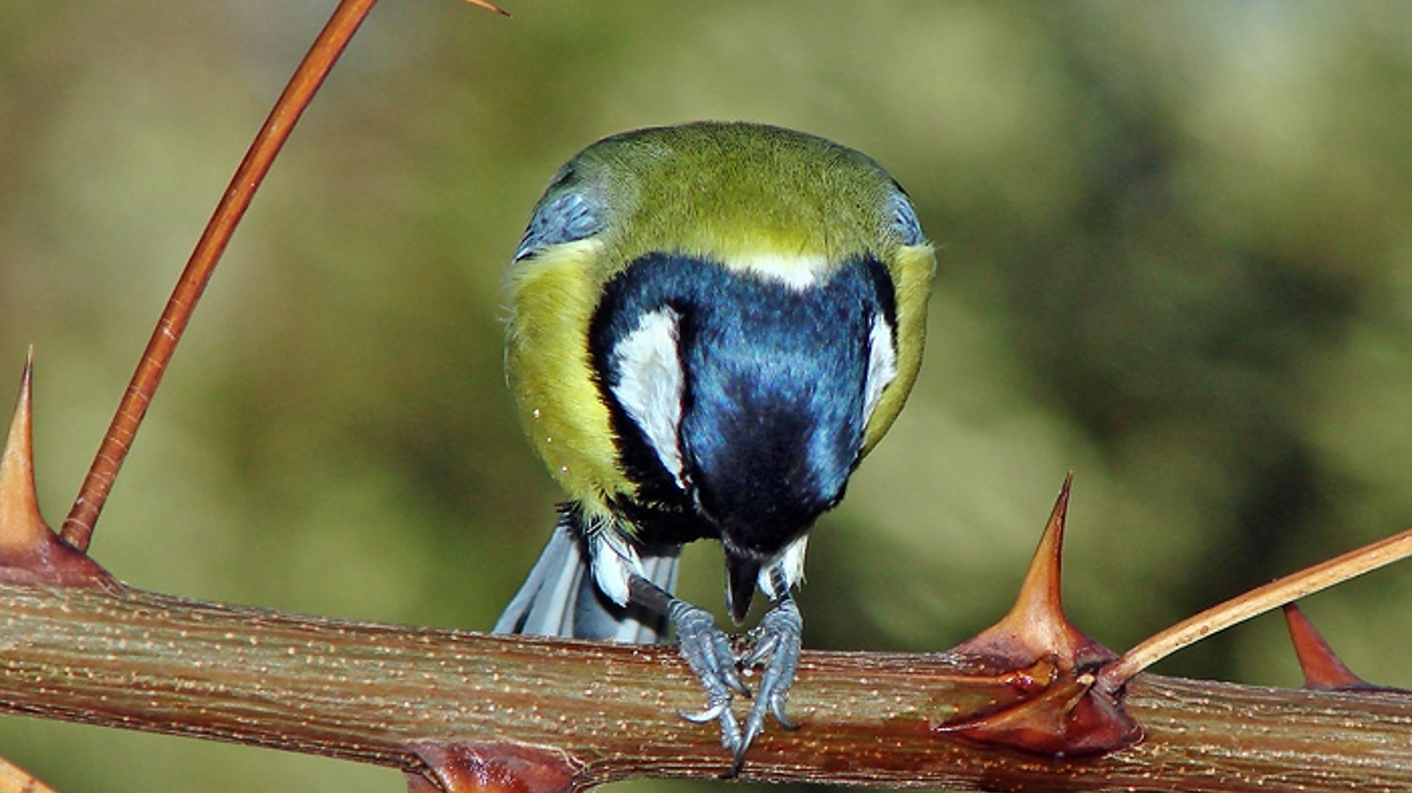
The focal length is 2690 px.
* **the sharp thorn at [17, 481] depth:** 34.2 cm
